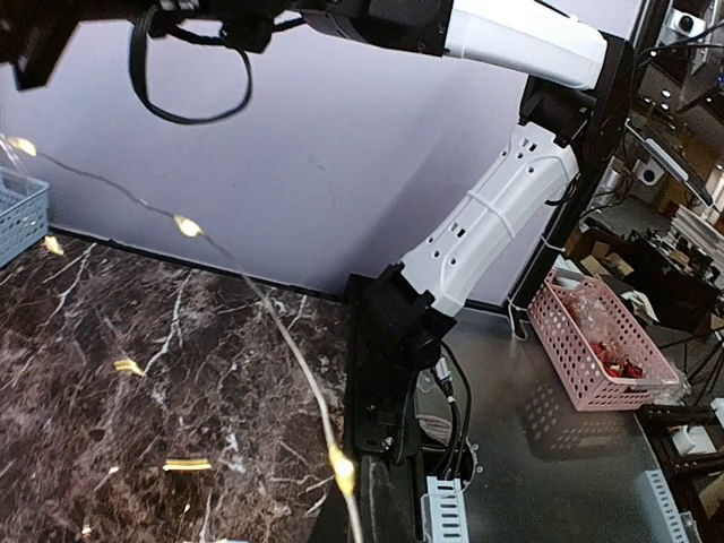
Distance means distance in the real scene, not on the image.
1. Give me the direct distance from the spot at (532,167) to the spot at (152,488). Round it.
44 centimetres.
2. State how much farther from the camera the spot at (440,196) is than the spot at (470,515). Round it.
22 centimetres.
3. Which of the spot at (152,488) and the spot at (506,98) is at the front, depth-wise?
The spot at (152,488).
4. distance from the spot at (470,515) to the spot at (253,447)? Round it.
23 centimetres.
